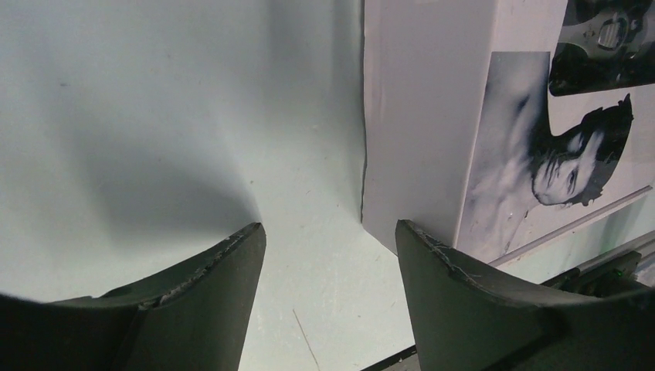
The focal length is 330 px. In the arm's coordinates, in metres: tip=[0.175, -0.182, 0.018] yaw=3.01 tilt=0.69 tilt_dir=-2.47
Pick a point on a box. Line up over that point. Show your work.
Box: pixel (510, 88)
Where the gripper would land: (309, 213)
Error right in the image ≈ 0.042 m
Error up in the image ≈ 0.062 m
Image right, in the arm's axes = (cos(yaw), sin(yaw)) = (cos(3.01), sin(3.01)) = (-0.991, 0.131)
Image up, in the arm's axes = (-sin(yaw), cos(yaw)) = (-0.131, -0.991)
Move = error right × image right + error up × image up = 0.042 × (-0.991, 0.131) + 0.062 × (-0.131, -0.991) = (-0.050, -0.056) m
Goal = tip + move = (0.175, -0.182) + (-0.050, -0.056) = (0.125, -0.238) m
Length of the move = √((-0.050)² + (-0.056)²) = 0.075 m
Lined up before the move (within 0.02 m)? 0.075 ≥ 0.02, so no
